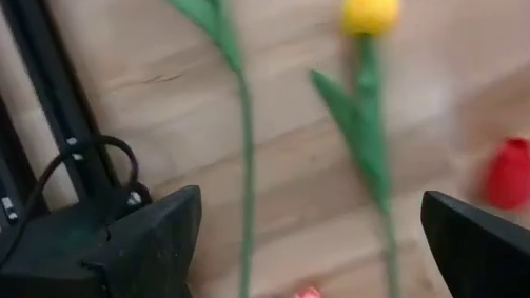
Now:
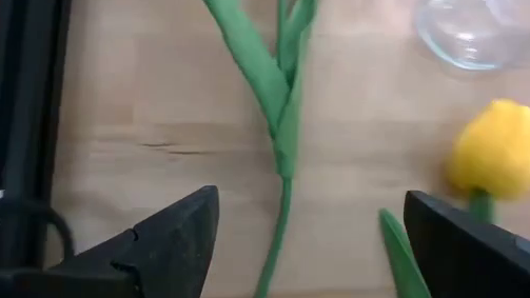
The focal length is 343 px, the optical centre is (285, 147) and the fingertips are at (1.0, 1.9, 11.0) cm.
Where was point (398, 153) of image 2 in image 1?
[310, 26]
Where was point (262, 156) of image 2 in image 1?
[218, 60]
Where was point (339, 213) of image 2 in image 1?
[283, 80]
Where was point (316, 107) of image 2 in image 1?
[243, 14]
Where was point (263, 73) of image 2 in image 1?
[194, 5]
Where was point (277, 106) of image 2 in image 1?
[212, 25]
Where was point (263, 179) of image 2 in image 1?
[224, 76]
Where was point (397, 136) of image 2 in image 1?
[305, 13]
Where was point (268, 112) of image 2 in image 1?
[208, 31]
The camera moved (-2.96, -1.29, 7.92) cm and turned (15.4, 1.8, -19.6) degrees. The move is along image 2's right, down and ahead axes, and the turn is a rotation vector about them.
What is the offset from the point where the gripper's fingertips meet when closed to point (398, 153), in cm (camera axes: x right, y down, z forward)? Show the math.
In image 1: (310, 26)
Lens distortion: small
Without the rotation = (310, 26) rotated by (-15.4, -1.8, 19.6) degrees = (320, 134)
Disparity in x = 320 − 398 = -78 px
Pixels from centre = 320 − 285 = 35 px
Depth = (focal length × move right − pixels from centre × move ahead) / disparity = (343 × (-2.96) − 35 × 7.92) / (-78) = (-1015.28 − 277.2) / (-78) = -1292.48 / (-78) = 16.6 cm
Right of the camera = (x − centre x) × depth / focal length = (398 − 285) × 16.6 / 343 = 5.5 cm
Down from the camera = (y − centre y) × depth / focal length = (153 − 147) × 16.6 / 343 = 0.3 cm
Offset = (right, down, depth) − fingertips = (5.5, 0.3, 16.6) − (1.0, 1.9, 11.0) = (4.5, -1.6, 5.6) cm
Between the fingers? no
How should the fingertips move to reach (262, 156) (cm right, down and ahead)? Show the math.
In image 1: (218, 60)
Lens distortion: small
Without the rotation = (218, 60) rotated by (-15.4, -1.8, 19.6) degrees = (226, 134)
Disparity in x = 226 − 262 = -36 px
Pixels from centre = 226 − 285 = -59 px
Depth = (focal length × move right − pixels from centre × move ahead) / disparity = (343 × (-2.96) − (-59) × 7.92) / (-36) = (-1015.28 − (-467.28)) / (-36) = -548 / (-36) = 15.2 cm
Right of the camera = (x − centre x) × depth / focal length = (262 − 285) × 15.2 / 343 = -1.0 cm
Down from the camera = (y − centre y) × depth / focal length = (156 − 147) × 15.2 / 343 = 0.4 cm
Offset = (right, down, depth) − fingertips = (-1.0, 0.4, 15.2) − (1.0, 1.9, 11.0) = (-2.0, -1.5, 4.2) cm
Between the fingers? no
